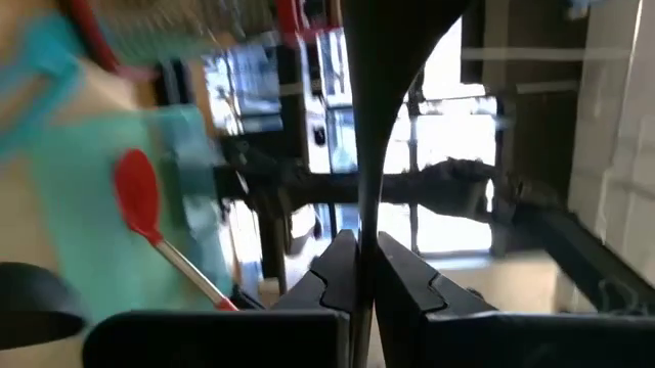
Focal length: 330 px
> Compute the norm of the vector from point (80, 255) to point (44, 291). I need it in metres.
0.139 metres
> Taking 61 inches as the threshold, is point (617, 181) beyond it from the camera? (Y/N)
Y
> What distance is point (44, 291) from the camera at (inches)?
6.9 inches
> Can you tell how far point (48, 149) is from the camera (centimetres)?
27.0 centimetres
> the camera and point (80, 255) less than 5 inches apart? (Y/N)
N
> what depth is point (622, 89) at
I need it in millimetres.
2488 millimetres
